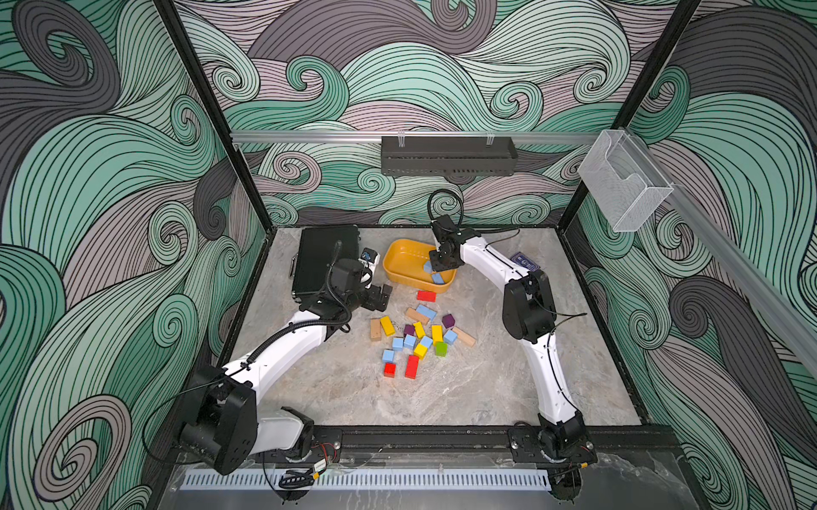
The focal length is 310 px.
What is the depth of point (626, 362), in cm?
93.1
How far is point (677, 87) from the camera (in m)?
0.76
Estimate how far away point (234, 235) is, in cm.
103.9
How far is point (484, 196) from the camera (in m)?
1.19
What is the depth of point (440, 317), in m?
0.97
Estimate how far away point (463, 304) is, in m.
1.02
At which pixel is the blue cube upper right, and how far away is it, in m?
(450, 336), 0.916 m
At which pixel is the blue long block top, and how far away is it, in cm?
(426, 311), 98.3 cm
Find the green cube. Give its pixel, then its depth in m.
(441, 349), 0.916 m
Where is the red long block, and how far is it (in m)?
(411, 366), 0.874 m
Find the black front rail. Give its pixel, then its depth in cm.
(349, 446), 76.0 cm
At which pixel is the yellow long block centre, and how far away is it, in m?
(437, 333), 0.933 m
